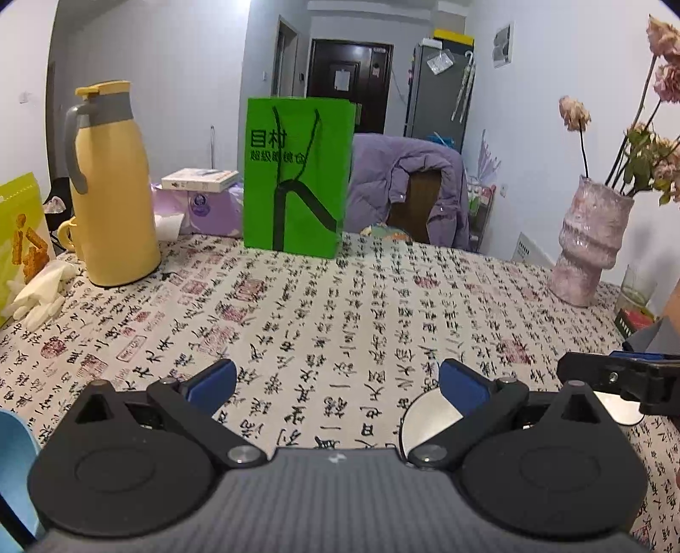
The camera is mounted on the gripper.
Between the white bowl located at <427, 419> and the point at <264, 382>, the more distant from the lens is the point at <264, 382>.
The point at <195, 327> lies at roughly 38 cm from the camera.
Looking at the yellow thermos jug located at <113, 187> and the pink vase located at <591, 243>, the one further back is the pink vase.
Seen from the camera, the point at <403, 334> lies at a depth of 41 cm.
